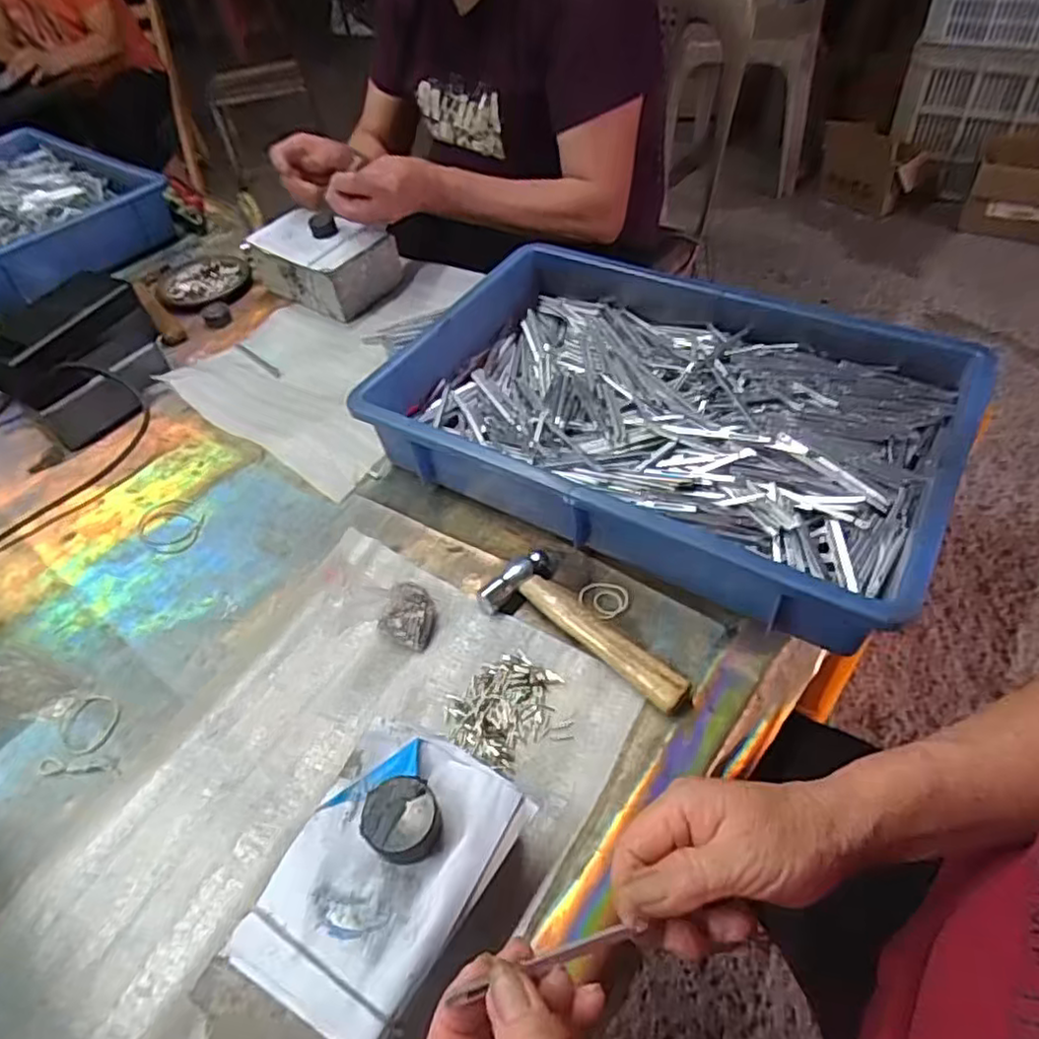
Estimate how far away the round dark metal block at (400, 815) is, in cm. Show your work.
Endpoints: (400, 776), (400, 865)
Real span: about 4.6 cm
Apparent span = 865 - 776 = 89 px
Focal length: about 680 px
Distance = focal length * real span / apparent span = 680 * 4.6 / 89 = 35.1 cm
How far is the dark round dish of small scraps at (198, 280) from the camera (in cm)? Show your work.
Endpoints: (158, 295), (251, 270)
Real span: about 12.1 cm
Apparent span = sqrt((251 - 158)^2 + (295 - 270)^2) = 96 px
Distance = focal length * real span / apparent span = 680 * 12.1 / 96 = 85.7 cm
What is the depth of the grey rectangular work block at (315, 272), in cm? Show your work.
Endpoints: (244, 245), (399, 285)
Real span: about 18.7 cm
Apparent span = sqrt((399 - 244)^2 + (285 - 245)^2) = 160 px
Distance = focal length * real span / apparent span = 680 * 18.7 / 160 = 79.5 cm
